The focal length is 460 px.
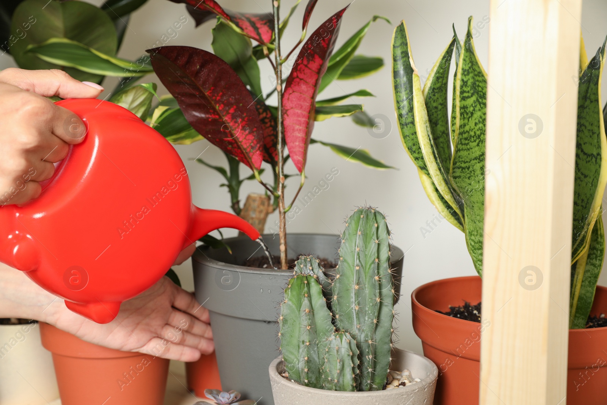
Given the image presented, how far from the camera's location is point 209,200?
1.10 metres

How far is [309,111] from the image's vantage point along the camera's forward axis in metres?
0.62

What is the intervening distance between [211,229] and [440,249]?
0.60m

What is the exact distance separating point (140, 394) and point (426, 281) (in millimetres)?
643

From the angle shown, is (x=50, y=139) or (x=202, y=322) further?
(x=202, y=322)

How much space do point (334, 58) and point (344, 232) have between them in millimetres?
391

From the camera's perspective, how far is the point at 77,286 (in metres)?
0.46

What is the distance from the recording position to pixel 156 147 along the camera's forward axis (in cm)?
49

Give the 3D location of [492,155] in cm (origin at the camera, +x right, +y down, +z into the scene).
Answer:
(14, -4, 35)

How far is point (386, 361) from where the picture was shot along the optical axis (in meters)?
0.50

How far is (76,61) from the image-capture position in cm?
72

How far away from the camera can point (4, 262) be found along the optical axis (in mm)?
468

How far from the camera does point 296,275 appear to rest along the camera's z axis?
0.50 metres

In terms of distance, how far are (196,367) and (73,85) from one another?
0.47 metres

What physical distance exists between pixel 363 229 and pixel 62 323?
0.43 metres

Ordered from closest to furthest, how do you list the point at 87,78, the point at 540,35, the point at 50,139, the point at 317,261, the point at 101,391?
the point at 540,35, the point at 50,139, the point at 317,261, the point at 101,391, the point at 87,78

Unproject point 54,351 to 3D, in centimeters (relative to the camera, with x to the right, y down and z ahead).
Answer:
(-35, 21, 65)

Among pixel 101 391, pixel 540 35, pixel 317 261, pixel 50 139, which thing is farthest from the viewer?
pixel 101 391

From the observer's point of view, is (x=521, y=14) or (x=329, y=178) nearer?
(x=521, y=14)

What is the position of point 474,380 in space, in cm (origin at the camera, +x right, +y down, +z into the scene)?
(19, 20, 52)

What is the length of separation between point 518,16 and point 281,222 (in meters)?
0.41

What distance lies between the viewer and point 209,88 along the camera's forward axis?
0.62 m
